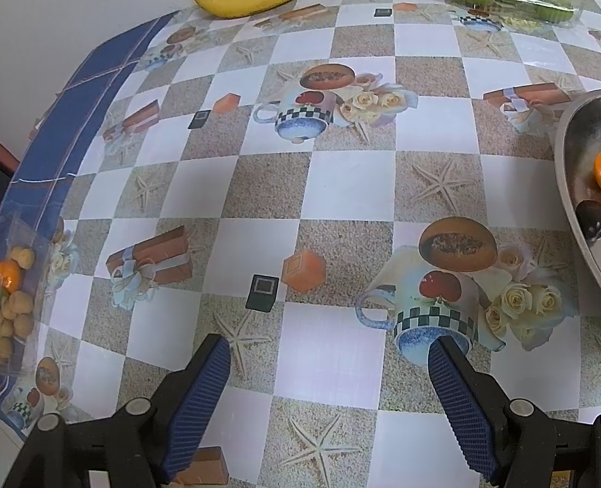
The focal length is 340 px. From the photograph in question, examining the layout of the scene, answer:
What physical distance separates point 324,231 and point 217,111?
186 millimetres

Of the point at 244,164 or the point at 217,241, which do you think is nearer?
the point at 217,241

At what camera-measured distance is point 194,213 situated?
0.279 meters

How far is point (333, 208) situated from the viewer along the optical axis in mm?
244

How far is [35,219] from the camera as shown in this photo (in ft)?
1.208

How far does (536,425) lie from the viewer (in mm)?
58

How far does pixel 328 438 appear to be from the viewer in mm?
182

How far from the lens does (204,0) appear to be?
1.290 feet

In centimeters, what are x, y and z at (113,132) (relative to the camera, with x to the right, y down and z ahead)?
(-24.6, -14.4, 37.6)

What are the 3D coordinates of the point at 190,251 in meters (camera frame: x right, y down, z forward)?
(-0.089, 0.006, 0.264)

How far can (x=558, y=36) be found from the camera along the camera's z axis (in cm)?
25.6

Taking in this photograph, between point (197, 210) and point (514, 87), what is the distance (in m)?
0.309

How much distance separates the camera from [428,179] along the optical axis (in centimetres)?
23.3

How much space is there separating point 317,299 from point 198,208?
0.437 ft

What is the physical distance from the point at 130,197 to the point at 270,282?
0.617ft

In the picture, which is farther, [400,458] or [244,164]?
[244,164]

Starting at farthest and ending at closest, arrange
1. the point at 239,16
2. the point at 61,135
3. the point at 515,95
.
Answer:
the point at 61,135, the point at 239,16, the point at 515,95

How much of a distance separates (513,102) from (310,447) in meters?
0.315

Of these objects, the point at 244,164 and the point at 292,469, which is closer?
the point at 292,469

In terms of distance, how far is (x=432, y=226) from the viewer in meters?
0.219

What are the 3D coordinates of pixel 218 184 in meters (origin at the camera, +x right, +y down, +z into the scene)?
(-0.071, -0.052, 0.284)

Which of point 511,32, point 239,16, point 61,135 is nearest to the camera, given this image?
point 511,32

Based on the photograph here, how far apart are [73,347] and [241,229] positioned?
208 millimetres
